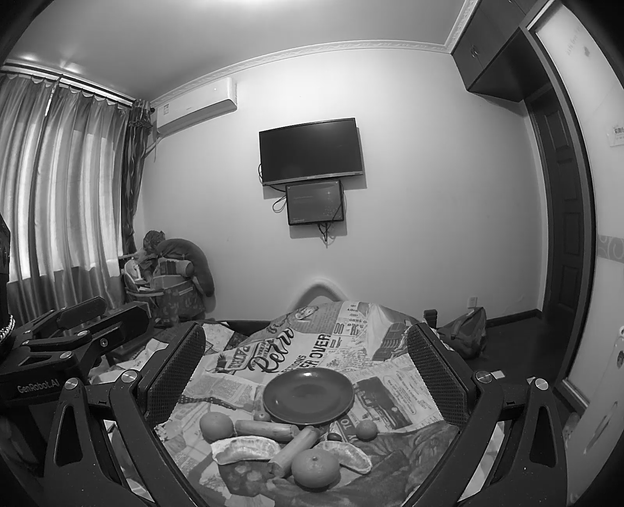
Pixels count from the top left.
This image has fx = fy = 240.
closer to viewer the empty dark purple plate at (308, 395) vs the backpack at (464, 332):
empty dark purple plate
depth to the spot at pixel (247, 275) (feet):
6.2
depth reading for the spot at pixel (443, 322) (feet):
5.5
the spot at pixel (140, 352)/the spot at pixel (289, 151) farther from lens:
spot at pixel (289, 151)
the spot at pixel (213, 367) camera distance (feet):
2.0
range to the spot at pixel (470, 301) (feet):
5.2
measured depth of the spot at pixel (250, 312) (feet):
6.3
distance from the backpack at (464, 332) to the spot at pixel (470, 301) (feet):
1.5
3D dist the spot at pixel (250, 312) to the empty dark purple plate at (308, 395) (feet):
5.0
